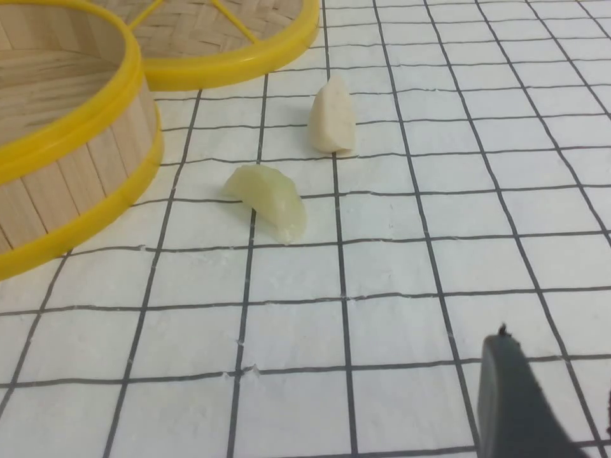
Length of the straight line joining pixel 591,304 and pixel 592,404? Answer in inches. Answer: About 2.2 inches
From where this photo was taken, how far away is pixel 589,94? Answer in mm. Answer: About 415 millimetres
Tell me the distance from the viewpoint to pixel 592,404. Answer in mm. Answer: About 232 millimetres
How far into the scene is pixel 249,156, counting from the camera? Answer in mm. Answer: About 380 millimetres
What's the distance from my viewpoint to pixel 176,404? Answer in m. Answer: About 0.246 metres
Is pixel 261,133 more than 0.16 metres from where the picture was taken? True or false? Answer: True
